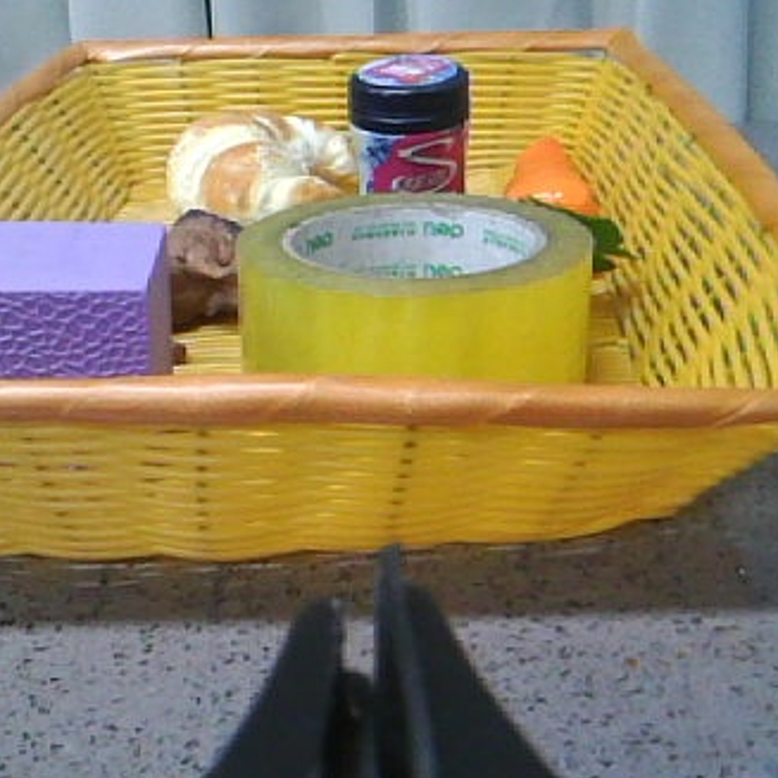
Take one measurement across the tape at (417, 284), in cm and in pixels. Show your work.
Actual size ≈ 10.2 cm
Opposite edges: (242, 279), (591, 293)
Size in the image = √((591 − 242)² + (293 − 279)²) = 349 px
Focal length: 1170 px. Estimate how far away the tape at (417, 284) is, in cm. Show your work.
Distance from the camera = focal length × actual size / size in the image = 1170 × 10.2 / 349 = 34.2 cm
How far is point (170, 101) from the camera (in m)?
0.581
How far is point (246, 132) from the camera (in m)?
0.502
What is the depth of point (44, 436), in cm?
26.1
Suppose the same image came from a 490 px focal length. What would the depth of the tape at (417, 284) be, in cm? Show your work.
Distance from the camera = focal length × actual size / size in the image = 490 × 10.2 / 349 = 14.3 cm
